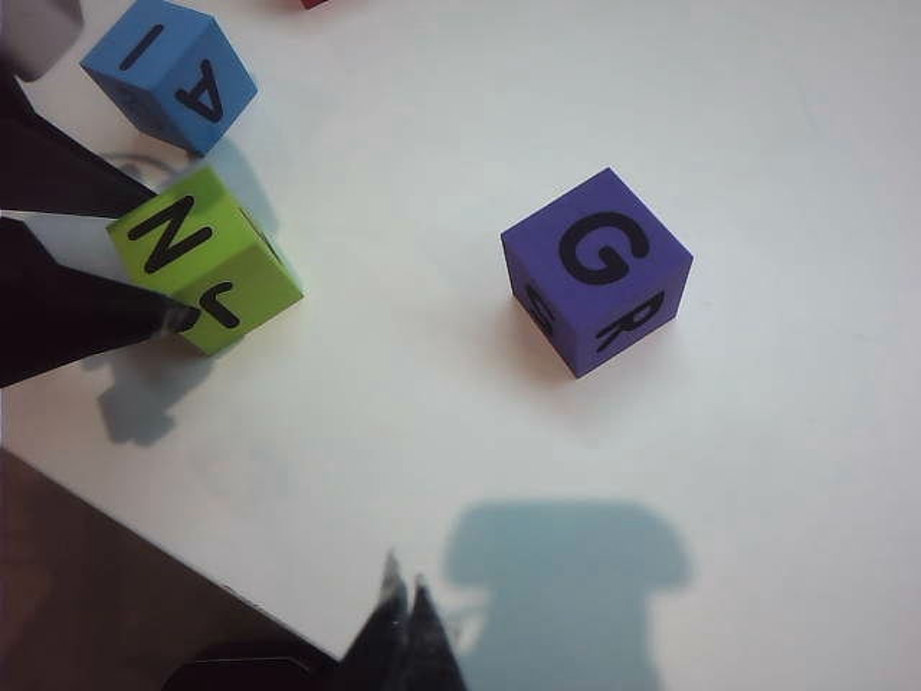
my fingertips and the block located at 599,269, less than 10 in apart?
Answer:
Yes.
